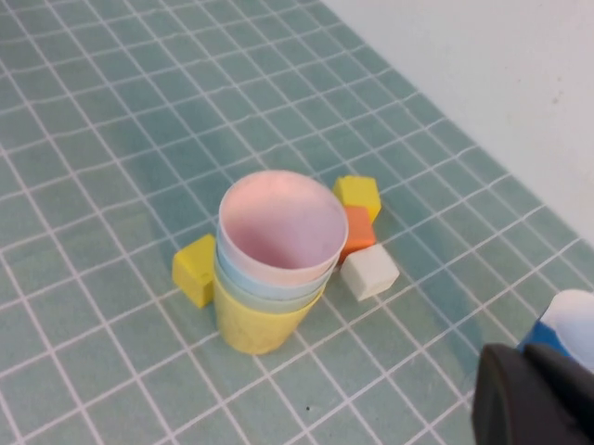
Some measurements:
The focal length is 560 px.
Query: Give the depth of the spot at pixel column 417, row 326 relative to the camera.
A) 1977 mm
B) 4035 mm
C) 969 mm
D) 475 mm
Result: D)
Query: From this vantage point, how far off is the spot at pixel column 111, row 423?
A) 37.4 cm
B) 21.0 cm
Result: A)
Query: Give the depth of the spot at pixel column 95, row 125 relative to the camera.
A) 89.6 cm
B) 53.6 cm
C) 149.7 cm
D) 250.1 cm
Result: B)
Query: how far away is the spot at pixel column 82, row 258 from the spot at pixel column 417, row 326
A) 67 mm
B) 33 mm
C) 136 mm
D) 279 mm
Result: D)
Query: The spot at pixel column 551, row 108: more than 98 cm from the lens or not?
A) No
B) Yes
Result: A)
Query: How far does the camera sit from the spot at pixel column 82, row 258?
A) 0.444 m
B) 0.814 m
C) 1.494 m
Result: A)
